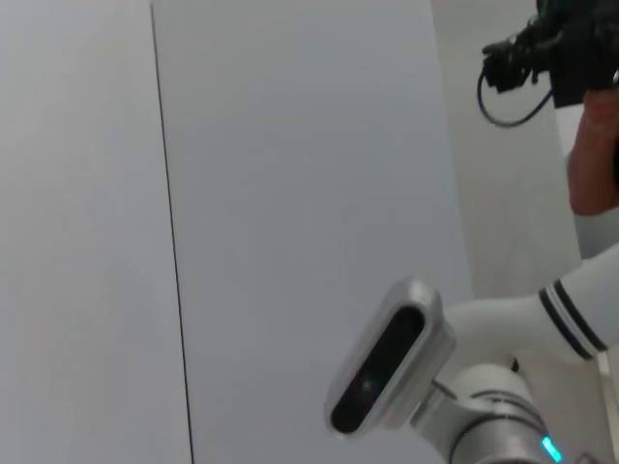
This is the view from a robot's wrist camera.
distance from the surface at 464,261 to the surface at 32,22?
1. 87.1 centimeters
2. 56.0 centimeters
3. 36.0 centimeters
2
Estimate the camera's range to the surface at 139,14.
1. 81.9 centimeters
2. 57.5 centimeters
1
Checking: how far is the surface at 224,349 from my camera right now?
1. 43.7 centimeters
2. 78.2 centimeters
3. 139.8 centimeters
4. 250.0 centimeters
2
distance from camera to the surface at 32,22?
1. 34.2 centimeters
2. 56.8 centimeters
2
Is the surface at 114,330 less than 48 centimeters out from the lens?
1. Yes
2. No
2
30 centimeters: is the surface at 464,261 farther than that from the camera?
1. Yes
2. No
1
